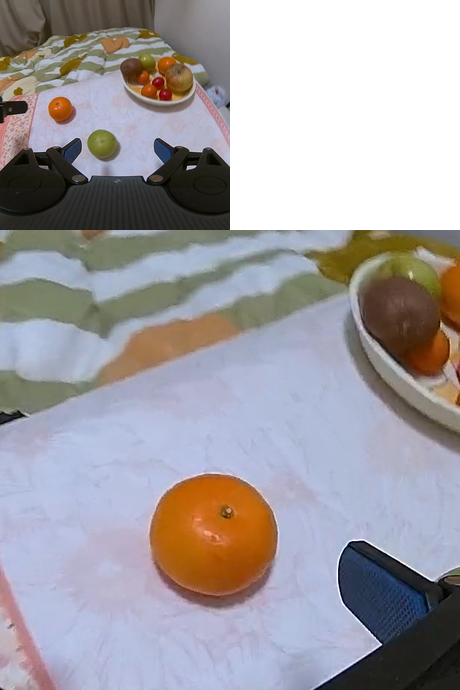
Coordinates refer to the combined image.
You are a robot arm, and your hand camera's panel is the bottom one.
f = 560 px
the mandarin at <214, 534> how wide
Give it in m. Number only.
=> 0.06
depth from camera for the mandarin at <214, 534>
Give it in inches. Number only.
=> 9
